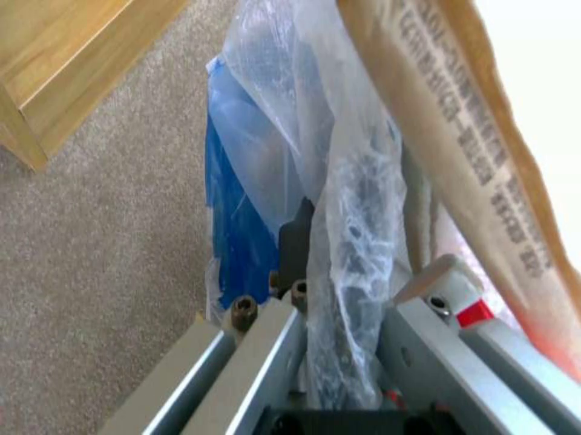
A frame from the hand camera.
quick q: pixel (361, 307) farther from cam than pixel (462, 411)? yes
Does pixel (461, 419) fall at a range of less than 4 cm from the camera? no
Estimate the distance from the camera to pixel (93, 39). Give it in cm. Roughly is fine. Tell me briefly. Estimated at 32 cm.
How far is pixel (163, 249) from where the picture was taken in cm? Roughly is fine. Tell me briefly. The camera is 38 cm from pixel (163, 249).
Taking depth into account, what's the distance between pixel (106, 300) and pixel (93, 39) in cm? Roughly is fine. Tell me briefly. About 22 cm, straight-line.
